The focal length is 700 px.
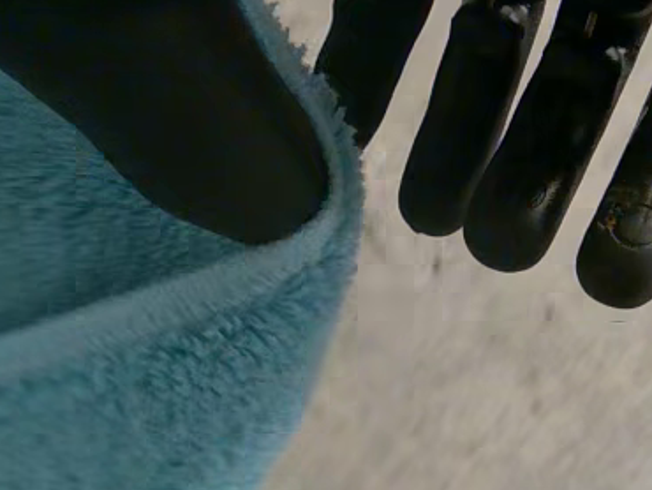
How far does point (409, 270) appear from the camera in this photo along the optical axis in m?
0.551

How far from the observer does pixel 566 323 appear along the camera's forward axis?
0.560 m

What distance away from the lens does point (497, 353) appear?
549 mm

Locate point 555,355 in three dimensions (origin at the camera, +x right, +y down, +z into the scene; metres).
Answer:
(0.190, 0.091, 0.554)

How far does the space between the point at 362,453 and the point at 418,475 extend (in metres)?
0.048

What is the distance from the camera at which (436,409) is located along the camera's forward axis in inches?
21.17

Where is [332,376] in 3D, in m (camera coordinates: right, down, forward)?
(0.005, 0.101, 0.533)

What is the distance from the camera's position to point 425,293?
1.800 ft

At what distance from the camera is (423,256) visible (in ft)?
1.815

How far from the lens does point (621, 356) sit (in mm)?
560

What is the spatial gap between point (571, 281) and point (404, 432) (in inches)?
7.40

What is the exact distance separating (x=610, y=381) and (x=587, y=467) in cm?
7.4

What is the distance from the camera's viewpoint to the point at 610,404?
55.2 cm

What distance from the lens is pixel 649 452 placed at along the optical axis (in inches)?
21.61

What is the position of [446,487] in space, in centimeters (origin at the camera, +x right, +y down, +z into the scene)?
(9.5, 19.1, 53.0)
